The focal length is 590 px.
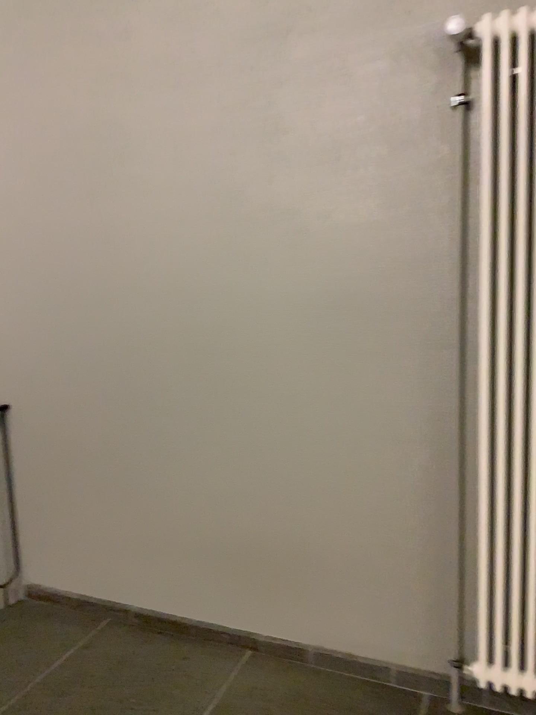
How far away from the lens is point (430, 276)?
1.88 metres

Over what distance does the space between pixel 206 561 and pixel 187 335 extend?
3.00 ft

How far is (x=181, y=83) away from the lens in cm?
215

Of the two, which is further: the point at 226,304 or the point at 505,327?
the point at 226,304

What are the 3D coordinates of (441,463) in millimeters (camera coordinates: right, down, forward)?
(571, 373, 1942)

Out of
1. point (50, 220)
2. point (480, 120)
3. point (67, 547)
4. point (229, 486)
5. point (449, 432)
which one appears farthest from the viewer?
point (67, 547)

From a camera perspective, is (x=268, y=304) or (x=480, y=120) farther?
(x=268, y=304)

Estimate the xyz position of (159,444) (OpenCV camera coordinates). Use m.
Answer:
(-0.44, 0.38, 2.40)

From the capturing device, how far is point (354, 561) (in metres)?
2.12

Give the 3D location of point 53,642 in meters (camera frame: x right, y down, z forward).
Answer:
(-0.86, 1.18, 2.38)

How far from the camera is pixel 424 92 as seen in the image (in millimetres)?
1809

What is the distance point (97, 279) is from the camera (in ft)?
7.93

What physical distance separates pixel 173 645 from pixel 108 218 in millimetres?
1711

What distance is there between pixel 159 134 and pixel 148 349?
82 centimetres

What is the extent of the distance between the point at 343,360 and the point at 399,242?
1.42ft

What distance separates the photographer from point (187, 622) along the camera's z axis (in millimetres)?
2441

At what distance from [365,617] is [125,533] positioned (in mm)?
1057

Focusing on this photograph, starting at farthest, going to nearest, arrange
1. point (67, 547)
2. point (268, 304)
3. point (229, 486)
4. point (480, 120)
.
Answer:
point (67, 547) > point (229, 486) > point (268, 304) > point (480, 120)

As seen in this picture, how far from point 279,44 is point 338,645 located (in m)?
2.13

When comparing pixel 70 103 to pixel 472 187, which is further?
pixel 70 103

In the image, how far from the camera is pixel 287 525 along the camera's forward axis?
2207 mm

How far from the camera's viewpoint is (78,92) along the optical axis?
233cm

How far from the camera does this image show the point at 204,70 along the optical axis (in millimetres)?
2102
